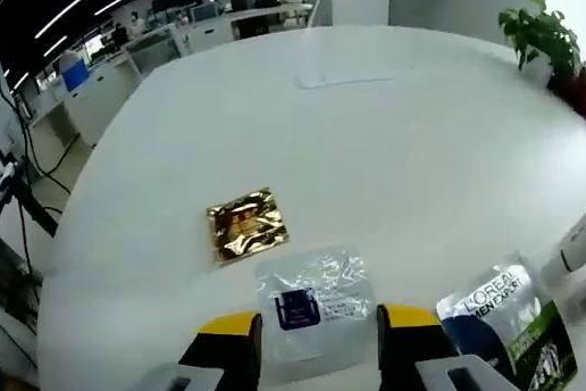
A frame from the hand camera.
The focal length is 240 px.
proximity winner the gold sachet vs the white table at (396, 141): the gold sachet
required jaw opening for the gold sachet: 6.4cm
Euclidean distance the gold sachet at (247, 224) to the white table: 18.8cm
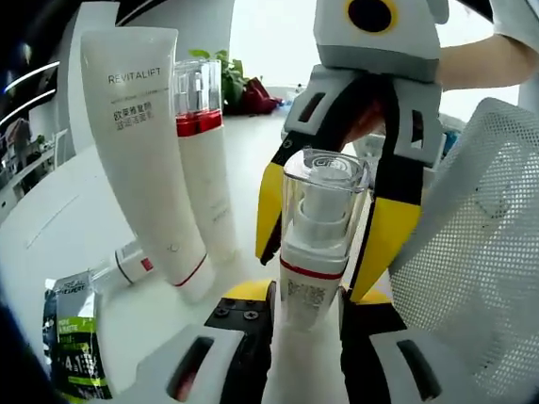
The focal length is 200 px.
proximity winner the red-banded bottle at (204, 158) vs the pump bottle at (313, 243): the pump bottle
required jaw opening for the pump bottle at (313, 243): 2.6cm
Euclidean distance the red-banded bottle at (204, 158) to the pump bottle at (313, 243): 9.1cm
